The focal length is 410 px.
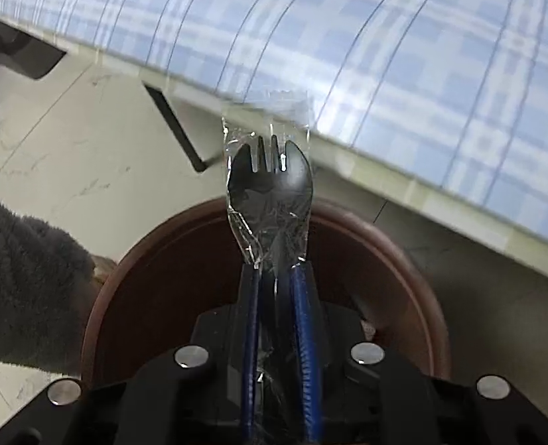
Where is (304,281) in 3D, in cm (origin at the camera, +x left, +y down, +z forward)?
(-0.8, 1.6, 11.2)

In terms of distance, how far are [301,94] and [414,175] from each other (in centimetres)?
5.3

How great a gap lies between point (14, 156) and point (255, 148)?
973 mm

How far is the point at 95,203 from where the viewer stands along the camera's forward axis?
2.468 feet

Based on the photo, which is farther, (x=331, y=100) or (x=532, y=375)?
(x=532, y=375)

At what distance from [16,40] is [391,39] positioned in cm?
107.4

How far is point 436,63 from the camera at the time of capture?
134 millimetres

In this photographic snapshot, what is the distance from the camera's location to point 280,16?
158mm

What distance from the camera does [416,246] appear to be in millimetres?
602

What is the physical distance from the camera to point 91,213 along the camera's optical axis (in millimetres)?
746

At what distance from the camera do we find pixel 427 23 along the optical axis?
0.141 metres

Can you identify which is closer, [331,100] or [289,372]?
[289,372]

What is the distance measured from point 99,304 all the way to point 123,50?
0.189 m

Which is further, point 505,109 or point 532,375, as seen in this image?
point 532,375

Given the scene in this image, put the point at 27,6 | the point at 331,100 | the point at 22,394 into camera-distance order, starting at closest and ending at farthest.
the point at 331,100
the point at 27,6
the point at 22,394

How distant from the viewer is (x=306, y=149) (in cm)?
14.7

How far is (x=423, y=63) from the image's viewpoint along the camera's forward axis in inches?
5.31

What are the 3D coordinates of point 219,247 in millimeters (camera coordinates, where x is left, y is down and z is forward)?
(46, 21, 342)

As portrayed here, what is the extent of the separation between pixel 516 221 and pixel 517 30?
0.080m

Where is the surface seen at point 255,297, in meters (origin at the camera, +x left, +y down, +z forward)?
(0.005, 0.020, 0.107)

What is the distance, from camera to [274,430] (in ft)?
0.334

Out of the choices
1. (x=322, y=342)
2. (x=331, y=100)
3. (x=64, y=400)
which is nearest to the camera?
(x=64, y=400)

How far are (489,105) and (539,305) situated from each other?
0.546 m
